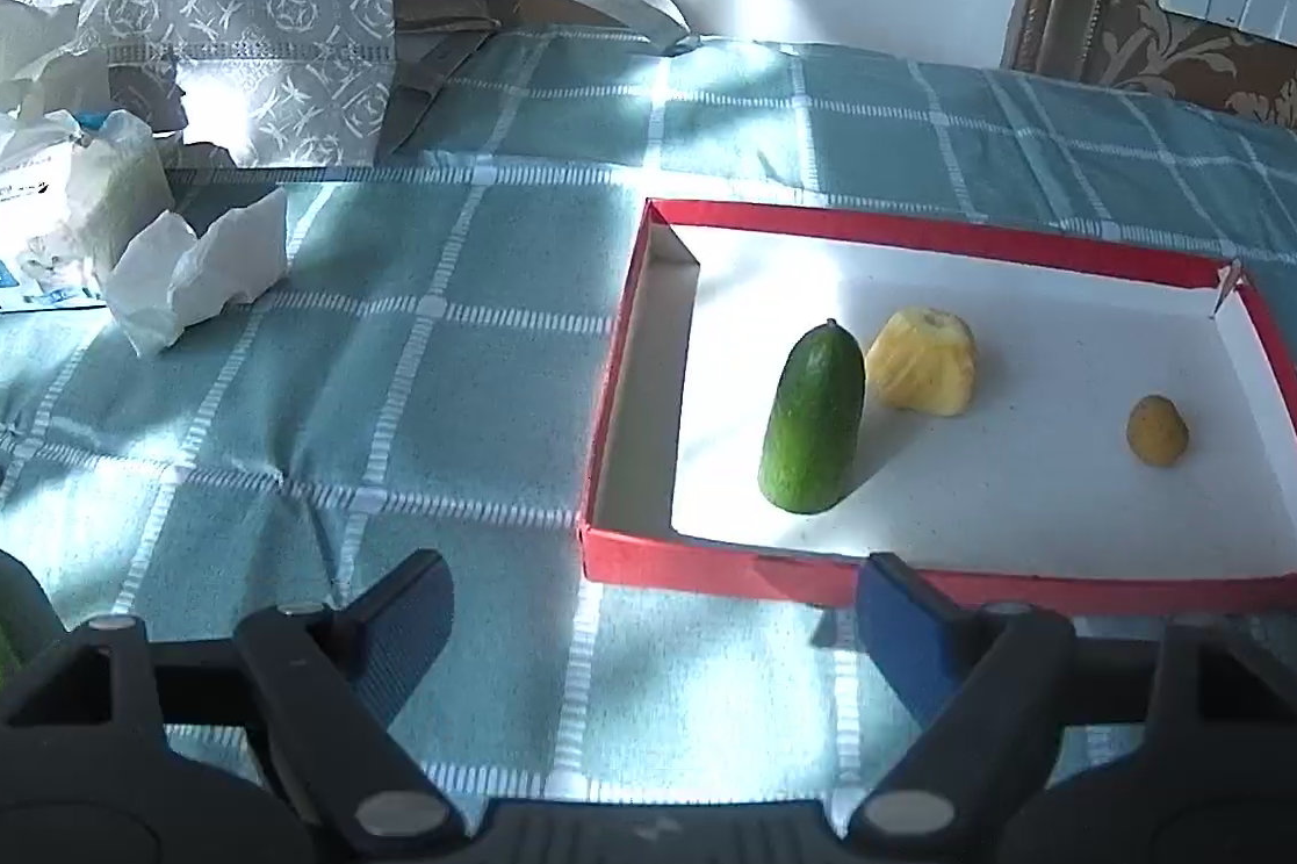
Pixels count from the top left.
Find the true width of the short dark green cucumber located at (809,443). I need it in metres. 0.031 m
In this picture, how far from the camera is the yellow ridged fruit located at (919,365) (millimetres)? 331 mm
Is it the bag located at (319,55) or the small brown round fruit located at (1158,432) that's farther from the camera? the bag
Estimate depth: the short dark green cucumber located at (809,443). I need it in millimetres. 292 mm
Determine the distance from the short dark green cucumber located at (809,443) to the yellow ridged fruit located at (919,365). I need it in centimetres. 6.9 cm
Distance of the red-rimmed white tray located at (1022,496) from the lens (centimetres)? 32.0 cm
